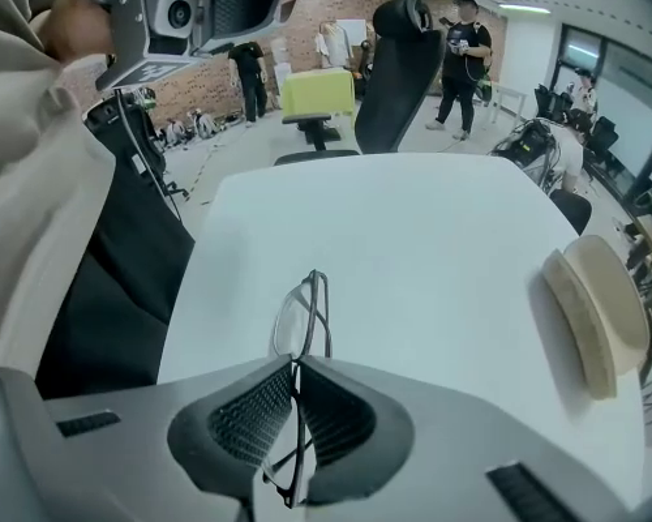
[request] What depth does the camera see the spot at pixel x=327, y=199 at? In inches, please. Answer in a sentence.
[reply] The spot at pixel x=327, y=199 has a depth from the camera of 10.4 inches.
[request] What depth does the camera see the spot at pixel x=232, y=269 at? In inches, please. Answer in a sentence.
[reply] The spot at pixel x=232, y=269 has a depth from the camera of 8.0 inches.
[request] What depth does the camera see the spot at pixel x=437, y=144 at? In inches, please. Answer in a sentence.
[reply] The spot at pixel x=437, y=144 has a depth from the camera of 82.2 inches.
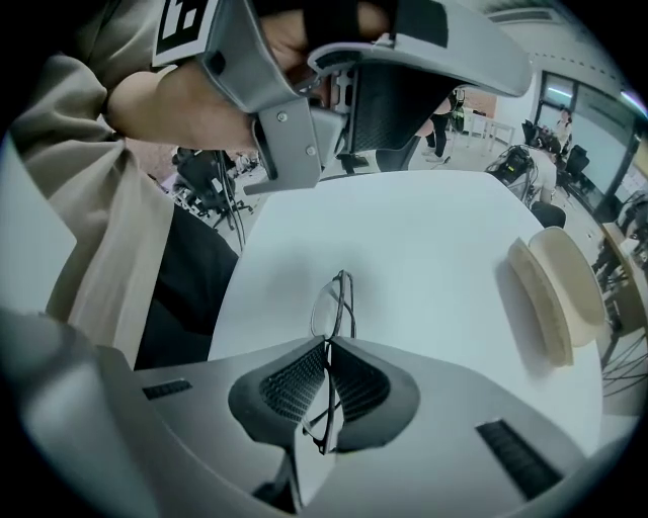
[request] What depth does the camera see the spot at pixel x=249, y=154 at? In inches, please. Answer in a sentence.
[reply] The spot at pixel x=249, y=154 has a depth from the camera of 134.2 inches.
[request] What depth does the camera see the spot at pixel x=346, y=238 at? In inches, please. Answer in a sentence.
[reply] The spot at pixel x=346, y=238 has a depth from the camera of 9.0 inches.
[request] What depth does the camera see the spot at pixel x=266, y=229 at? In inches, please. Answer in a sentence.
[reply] The spot at pixel x=266, y=229 has a depth from the camera of 11.1 inches.
